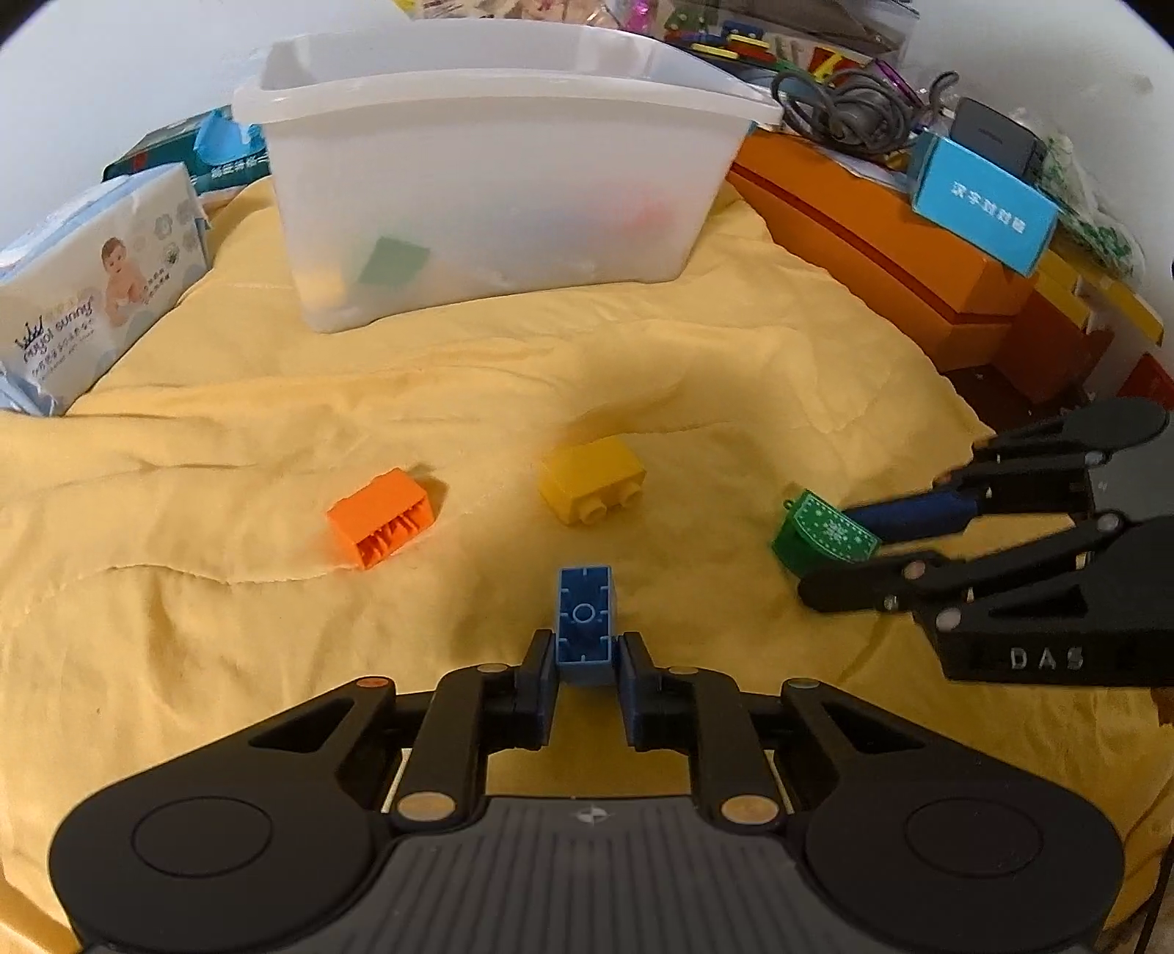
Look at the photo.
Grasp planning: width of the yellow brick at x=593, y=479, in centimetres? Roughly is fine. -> 4
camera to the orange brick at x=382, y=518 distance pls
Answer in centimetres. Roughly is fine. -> 17
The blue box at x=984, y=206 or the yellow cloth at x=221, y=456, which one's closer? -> yellow cloth
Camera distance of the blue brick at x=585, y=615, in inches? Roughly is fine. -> 6
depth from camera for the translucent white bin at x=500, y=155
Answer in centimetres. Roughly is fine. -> 20
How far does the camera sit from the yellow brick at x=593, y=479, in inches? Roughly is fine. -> 7
